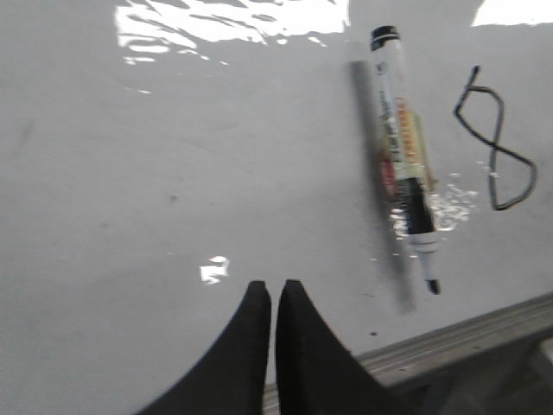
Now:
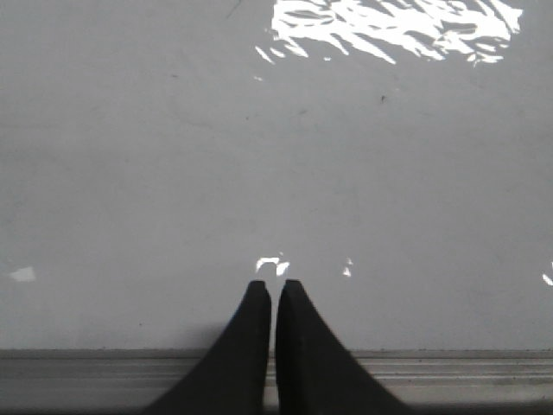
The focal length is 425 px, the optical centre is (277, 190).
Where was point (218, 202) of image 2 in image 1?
[37, 320]
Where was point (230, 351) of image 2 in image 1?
on the gripper
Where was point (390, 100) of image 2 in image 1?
[178, 196]
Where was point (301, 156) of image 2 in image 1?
[109, 260]
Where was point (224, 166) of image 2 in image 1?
[36, 287]
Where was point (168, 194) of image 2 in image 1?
out of view
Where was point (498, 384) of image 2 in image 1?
hidden
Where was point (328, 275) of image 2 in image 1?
[151, 353]
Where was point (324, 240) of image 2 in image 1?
[142, 326]
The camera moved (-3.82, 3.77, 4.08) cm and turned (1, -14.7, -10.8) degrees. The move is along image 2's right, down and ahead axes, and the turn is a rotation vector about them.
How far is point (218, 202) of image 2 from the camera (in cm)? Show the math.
In image 1: (37, 320)
Lens distortion: small
Corrected for the turn = (37, 320) rotated by (-1, 14.7, 10.8) degrees = (146, 281)
Parallax in y = 281 - 202 = 79 px
Pixels from centre = 281 - 190 = 91 px
Depth = (focal length * move down - pixels from centre * move ahead) / parallax = (425 * 3.77 - 91 * 4.08) / 79 = (1602.25 - 371.28) / 79 = 1230.97 / 79 = 15.6 cm
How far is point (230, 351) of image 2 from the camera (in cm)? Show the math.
In image 1: it moves with the camera, so can't triangulate
Estimated depth: about 7.9 cm
